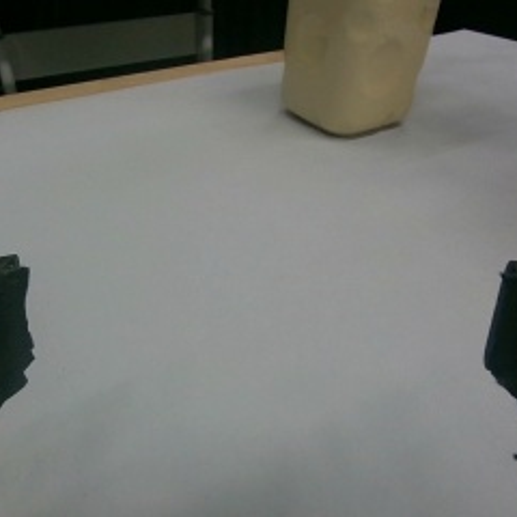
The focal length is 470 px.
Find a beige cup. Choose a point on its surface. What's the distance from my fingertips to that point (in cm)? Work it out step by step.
Where the fingertips would meet: pixel (253, 290), depth: about 11.4 cm
Beige cup: pixel (356, 39), depth: about 30.1 cm
Forward = object depth - fingertip depth = 30.1 - 11.4 = 18.7 cm
Right of the fingertips: about 8.3 cm
Down from the fingertips: about -15.0 cm
Total distance = sqrt(forward^2 + right^2 + down^2) = sqrt(18.7^2 + 8.3^2 + (-15.0)^2) = 25.4 cm
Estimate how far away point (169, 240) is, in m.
0.25
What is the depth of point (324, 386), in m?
0.18
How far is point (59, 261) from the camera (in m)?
0.23
